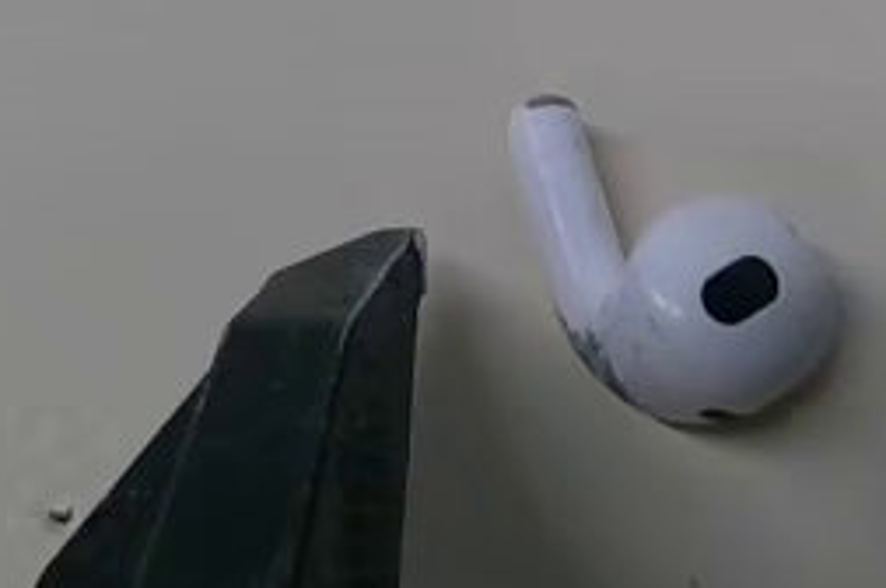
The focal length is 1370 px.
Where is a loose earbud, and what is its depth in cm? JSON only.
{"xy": [674, 288], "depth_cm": 10.0}
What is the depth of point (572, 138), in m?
0.11
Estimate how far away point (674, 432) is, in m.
0.10
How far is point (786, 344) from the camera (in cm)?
9.9
